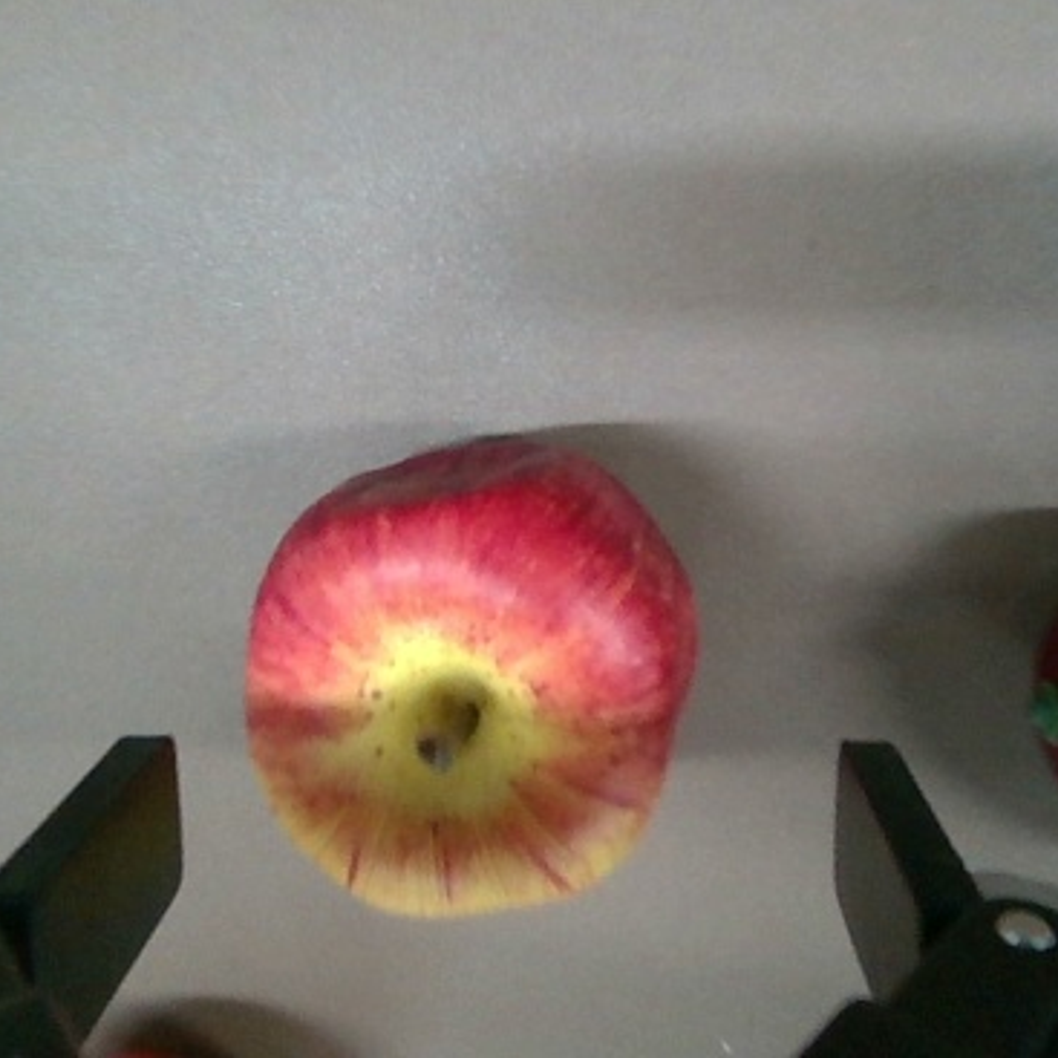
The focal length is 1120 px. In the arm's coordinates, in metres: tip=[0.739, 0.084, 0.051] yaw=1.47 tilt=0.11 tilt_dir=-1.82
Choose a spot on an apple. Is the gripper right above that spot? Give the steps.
Apple: pixel (465, 670)
Where the gripper would land: (506, 800)
Gap right in the picture ≈ -0.004 m
Gap up in the picture ≈ 0.023 m
Picture right, in the arm's axes = (cos(yaw), sin(yaw)) = (cos(1.47), sin(1.47)) = (0.101, 0.995)
Picture up, in the arm's axes = (-sin(yaw), cos(yaw)) = (-0.995, 0.101)
Move = gap right · picture right + gap up · picture up = -0.004 · (0.101, 0.995) + 0.023 · (-0.995, 0.101) = (-0.023, -0.002) m
New position = tip + move = (0.739, 0.084) + (-0.023, -0.002) = (0.716, 0.082) m
Length of the move = √((-0.023)² + (-0.002)²) = 0.023 m
Lined up (within 0.02 m)? 0.023 ≥ 0.02, so no
